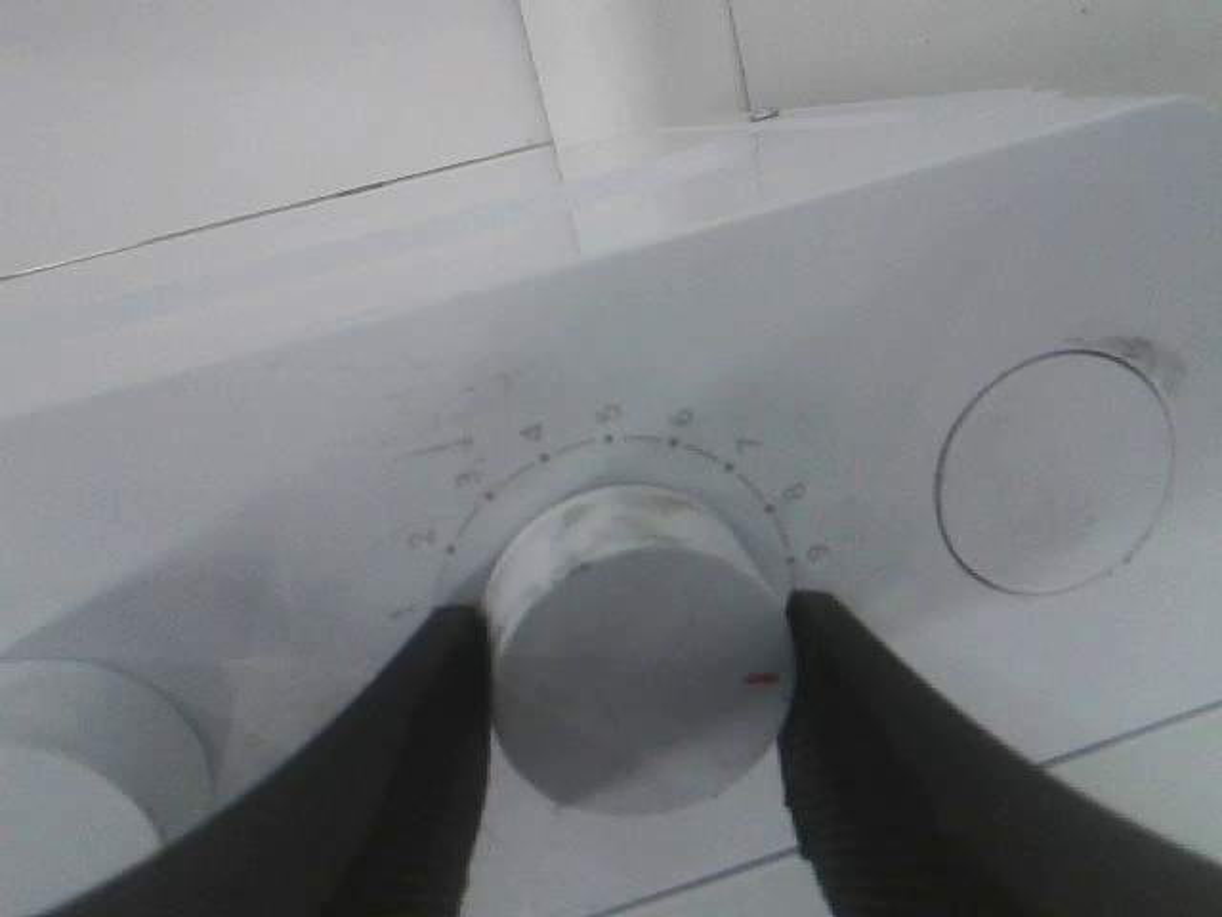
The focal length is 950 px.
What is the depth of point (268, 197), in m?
0.682
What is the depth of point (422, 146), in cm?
75.5
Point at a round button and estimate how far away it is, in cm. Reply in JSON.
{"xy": [1054, 469], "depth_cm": 13.0}
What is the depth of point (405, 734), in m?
0.083
